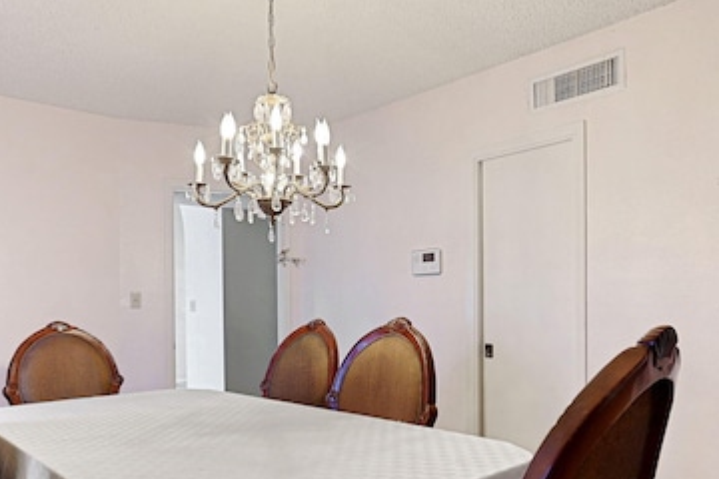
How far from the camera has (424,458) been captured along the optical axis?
1.56m

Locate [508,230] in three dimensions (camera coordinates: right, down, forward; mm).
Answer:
(811, -36, 3475)

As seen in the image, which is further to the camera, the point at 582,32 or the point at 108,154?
the point at 108,154

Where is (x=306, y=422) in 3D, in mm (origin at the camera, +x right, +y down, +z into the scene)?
(-181, 624, 2063)

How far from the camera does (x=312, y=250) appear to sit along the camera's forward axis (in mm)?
4741

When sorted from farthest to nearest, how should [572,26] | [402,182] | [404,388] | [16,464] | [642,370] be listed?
1. [402,182]
2. [572,26]
3. [404,388]
4. [16,464]
5. [642,370]

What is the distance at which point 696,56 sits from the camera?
2.80 meters

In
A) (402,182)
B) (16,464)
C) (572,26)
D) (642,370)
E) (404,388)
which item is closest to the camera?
(642,370)

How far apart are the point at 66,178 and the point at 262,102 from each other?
7.86 ft

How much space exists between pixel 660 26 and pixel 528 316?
1464 mm

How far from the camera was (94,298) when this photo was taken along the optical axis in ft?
13.4

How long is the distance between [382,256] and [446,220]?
586 millimetres

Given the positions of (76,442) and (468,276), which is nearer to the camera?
(76,442)

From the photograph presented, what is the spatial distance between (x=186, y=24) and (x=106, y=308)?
2060 mm

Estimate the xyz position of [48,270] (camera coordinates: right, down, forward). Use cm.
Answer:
(-197, 20, 391)

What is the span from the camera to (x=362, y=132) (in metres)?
4.44

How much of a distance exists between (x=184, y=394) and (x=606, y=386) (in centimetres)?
228

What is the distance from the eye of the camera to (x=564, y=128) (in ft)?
10.6

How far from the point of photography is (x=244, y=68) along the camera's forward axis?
3527 mm

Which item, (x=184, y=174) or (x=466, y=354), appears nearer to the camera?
(x=466, y=354)

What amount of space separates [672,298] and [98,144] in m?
3.54

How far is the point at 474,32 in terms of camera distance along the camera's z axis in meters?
3.15

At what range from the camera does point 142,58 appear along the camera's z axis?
3.35 meters
